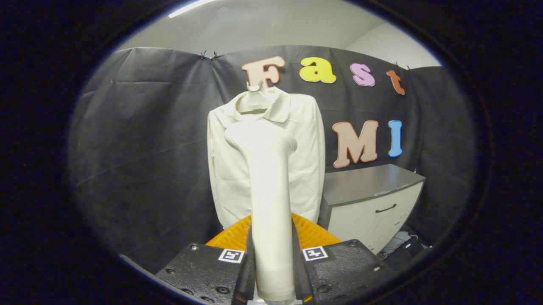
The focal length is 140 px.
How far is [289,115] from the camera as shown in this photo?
0.41 meters

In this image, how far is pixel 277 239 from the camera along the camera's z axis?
87 millimetres

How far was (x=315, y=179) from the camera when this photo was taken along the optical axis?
0.42 metres

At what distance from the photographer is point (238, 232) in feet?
0.32

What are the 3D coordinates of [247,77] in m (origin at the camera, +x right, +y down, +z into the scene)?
(-0.164, -0.565, 0.699)

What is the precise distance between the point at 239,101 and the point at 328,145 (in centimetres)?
57.4

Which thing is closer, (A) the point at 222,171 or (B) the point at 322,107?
(A) the point at 222,171

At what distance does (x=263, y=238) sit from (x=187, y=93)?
0.77m

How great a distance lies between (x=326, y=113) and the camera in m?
0.73

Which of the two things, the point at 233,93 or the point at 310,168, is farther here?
the point at 233,93

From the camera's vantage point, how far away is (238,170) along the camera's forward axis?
448 millimetres

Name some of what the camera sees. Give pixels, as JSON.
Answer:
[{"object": "single white plastic hanger", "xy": [254, 99]}]

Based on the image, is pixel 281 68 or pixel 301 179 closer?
pixel 301 179

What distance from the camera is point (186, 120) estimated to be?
53.6 centimetres

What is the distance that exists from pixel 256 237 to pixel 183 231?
0.61m

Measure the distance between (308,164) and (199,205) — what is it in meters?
0.53

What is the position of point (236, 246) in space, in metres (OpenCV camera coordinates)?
(-0.027, 0.072, 0.077)

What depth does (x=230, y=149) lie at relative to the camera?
445 mm
